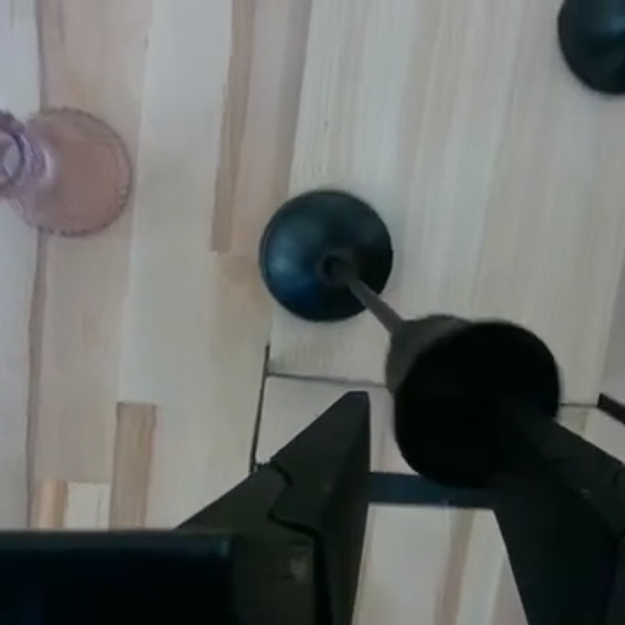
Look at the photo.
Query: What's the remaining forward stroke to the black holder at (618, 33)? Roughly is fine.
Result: approx. 0.24 m
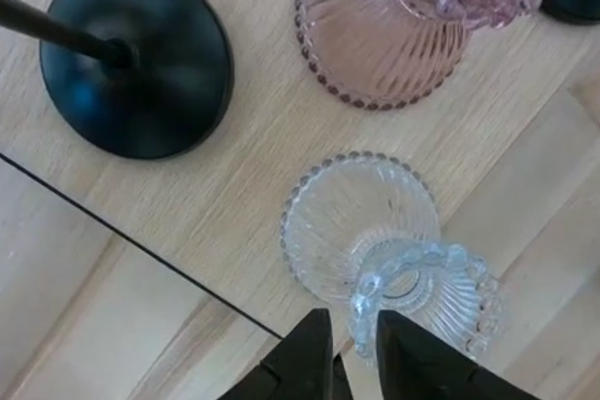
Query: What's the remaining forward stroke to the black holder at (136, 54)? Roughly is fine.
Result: approx. 0.09 m
